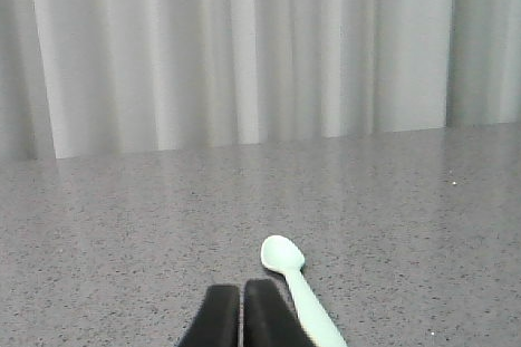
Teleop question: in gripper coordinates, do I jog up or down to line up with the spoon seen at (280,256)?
Down.
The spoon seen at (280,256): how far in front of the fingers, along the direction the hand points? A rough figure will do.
~10 in.
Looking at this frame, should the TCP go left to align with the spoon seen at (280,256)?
No.
